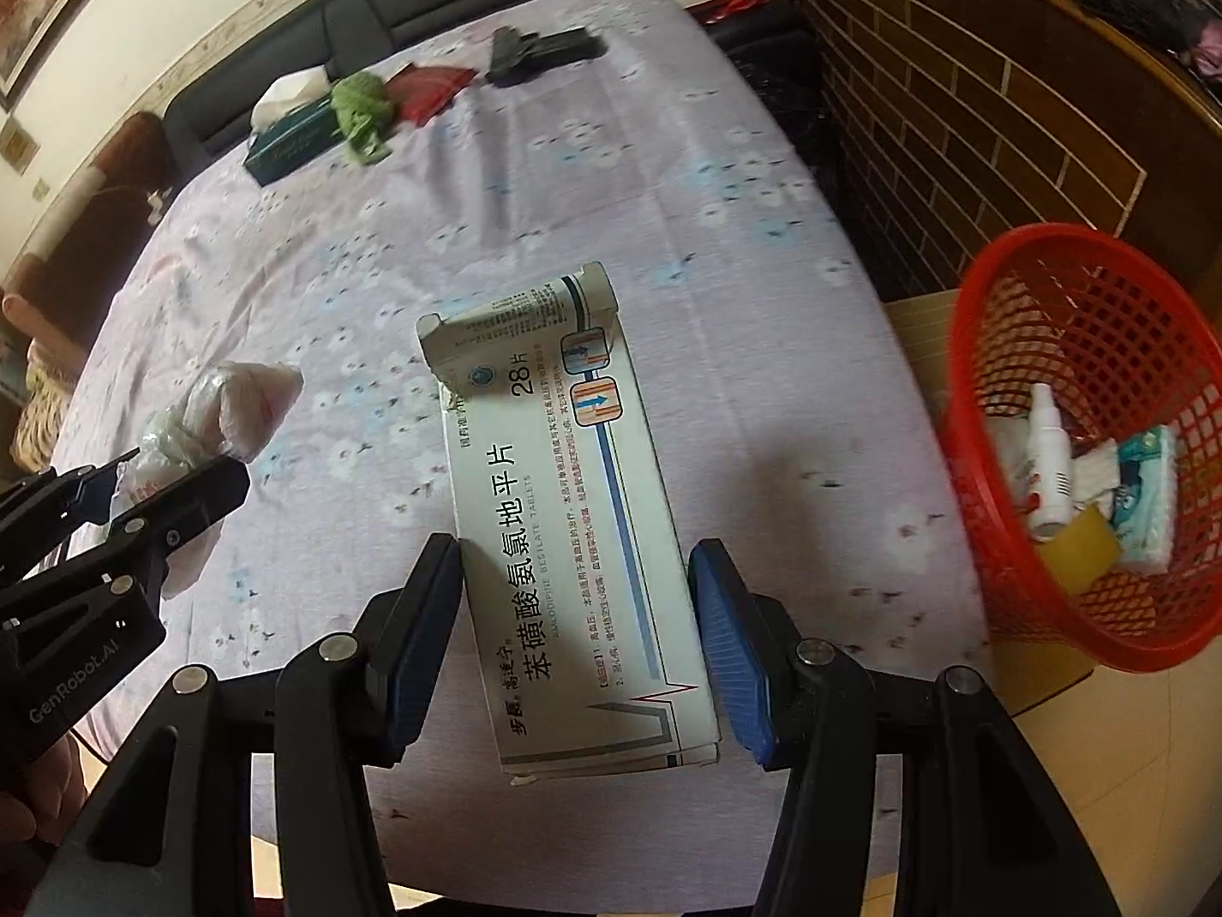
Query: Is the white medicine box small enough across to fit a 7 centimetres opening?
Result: yes
